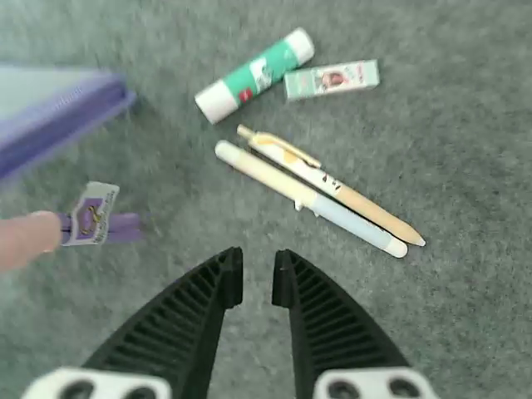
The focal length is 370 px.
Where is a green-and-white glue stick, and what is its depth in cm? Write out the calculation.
Location: (253, 76)
Edge pixels: (202, 111), (311, 40)
Apparent size = sqrt((311 - 202)^2 + (111 - 40)^2) = 130 px
True size ≈ 8.6 cm
Distance = focal length * true size / apparent size = 370 * 8.6 / 130 = 24.5 cm
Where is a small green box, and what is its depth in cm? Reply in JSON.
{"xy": [332, 79], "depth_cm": 24.7}
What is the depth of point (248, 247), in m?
0.256
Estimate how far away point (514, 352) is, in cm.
25.6
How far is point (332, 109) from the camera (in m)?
0.261
